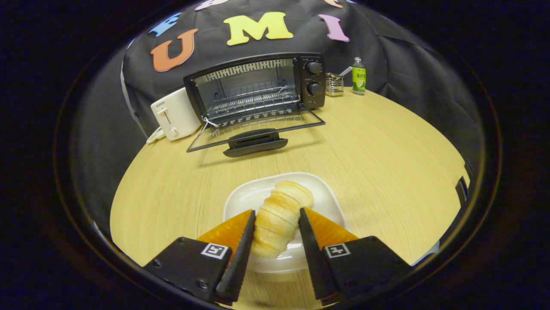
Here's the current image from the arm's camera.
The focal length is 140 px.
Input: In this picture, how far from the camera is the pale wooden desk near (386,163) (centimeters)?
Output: Roughly 19.4 centimeters.
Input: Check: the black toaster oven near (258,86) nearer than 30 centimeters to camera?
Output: No.
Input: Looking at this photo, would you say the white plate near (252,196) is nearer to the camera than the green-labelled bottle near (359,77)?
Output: Yes.
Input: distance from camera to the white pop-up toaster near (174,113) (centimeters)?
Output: Roughly 28.8 centimeters.
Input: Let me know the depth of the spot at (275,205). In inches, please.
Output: Roughly 5.3 inches.
